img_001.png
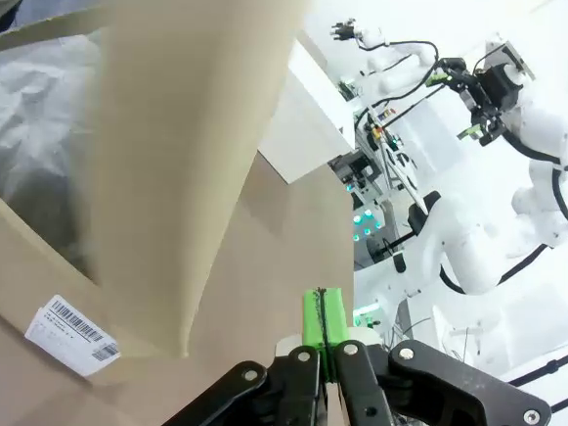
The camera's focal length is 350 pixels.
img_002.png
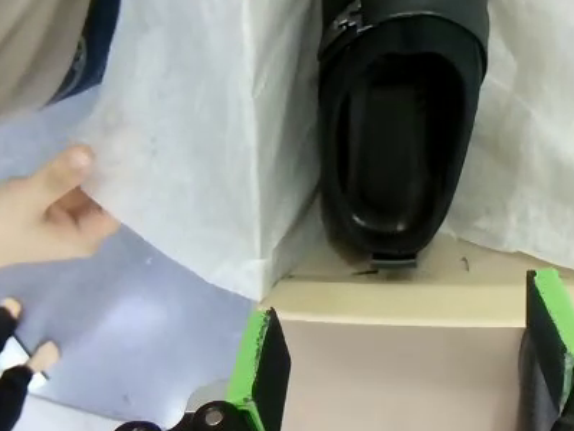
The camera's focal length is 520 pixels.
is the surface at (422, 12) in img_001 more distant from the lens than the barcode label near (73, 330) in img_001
Yes

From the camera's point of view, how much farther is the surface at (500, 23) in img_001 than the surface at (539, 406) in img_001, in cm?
Roughly 213 cm farther from the camera.

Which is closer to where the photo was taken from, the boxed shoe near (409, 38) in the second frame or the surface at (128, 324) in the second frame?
It's the boxed shoe near (409, 38) in the second frame.

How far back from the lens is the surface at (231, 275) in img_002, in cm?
The surface at (231, 275) in img_002 sits about 26 cm away.

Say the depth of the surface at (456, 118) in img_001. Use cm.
It's about 250 cm away.

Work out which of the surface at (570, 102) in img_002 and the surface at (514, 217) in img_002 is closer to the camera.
The surface at (570, 102) in img_002.

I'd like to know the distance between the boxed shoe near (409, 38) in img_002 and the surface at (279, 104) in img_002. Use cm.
It's about 7 cm.

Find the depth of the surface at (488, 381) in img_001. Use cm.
That's 8 cm.

